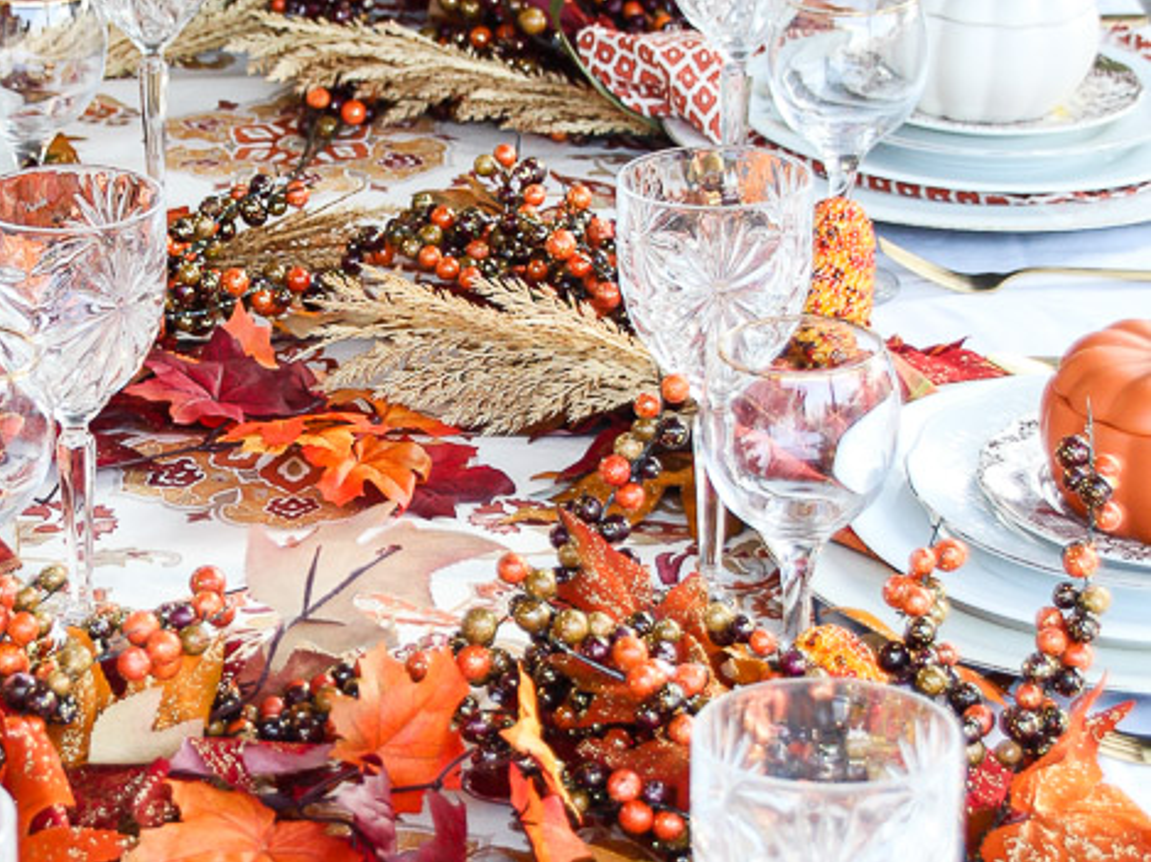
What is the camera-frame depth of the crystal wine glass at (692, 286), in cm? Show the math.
Edges: (740, 147), (740, 607)
Real size parallel to the image plane ≈ 19.8 cm
Size in the image = 607 - 147 = 460 px
Focal length ≈ 2600 px
Depth = focal length · real size / size in the image = 2600 · 19.8 / 460 = 111.9 cm
